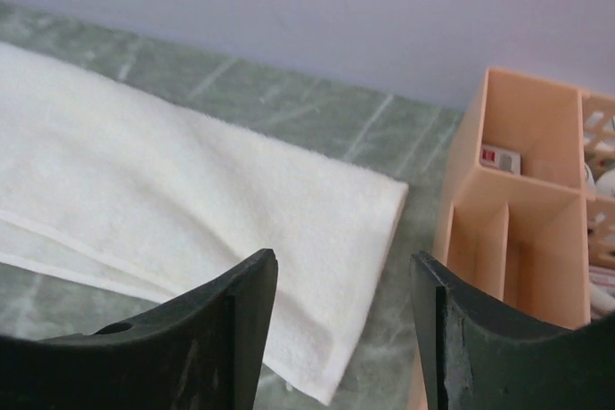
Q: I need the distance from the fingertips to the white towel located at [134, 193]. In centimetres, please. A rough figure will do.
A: 22 cm
